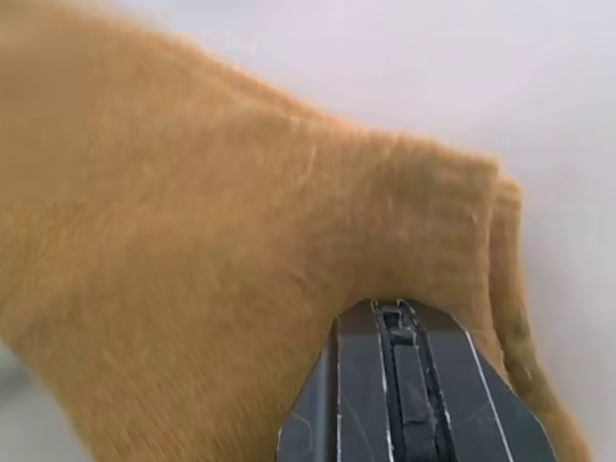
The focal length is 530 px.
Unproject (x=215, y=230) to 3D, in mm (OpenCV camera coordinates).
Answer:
(-19, 0, 107)

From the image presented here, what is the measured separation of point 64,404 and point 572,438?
93mm

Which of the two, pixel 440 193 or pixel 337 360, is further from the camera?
pixel 440 193

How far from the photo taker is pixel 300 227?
106 millimetres

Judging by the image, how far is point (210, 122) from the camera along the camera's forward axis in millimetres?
122

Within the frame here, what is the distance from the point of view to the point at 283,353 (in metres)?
0.093

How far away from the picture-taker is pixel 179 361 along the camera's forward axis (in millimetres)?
95

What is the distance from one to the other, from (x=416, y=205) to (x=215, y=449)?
5.5 centimetres

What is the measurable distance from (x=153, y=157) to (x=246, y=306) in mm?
44

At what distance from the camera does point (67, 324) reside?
0.102 m

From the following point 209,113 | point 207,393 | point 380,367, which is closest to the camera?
point 380,367

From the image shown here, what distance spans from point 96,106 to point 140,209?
34 millimetres

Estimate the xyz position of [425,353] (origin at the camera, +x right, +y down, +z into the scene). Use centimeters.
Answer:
(1.6, 1.7, 7.1)

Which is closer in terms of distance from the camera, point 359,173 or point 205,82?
point 359,173

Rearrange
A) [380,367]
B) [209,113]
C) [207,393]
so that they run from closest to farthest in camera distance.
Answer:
[380,367] → [207,393] → [209,113]

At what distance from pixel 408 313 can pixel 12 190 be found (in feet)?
0.304

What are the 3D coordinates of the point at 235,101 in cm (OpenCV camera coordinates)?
(-1.7, -3.0, 12.5)

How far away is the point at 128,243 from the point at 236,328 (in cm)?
3.1

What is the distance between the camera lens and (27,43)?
0.142 meters

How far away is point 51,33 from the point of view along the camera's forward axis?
144mm

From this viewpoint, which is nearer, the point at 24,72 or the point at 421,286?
the point at 421,286

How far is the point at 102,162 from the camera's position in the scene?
0.400ft

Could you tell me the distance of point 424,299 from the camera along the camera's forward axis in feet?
0.302
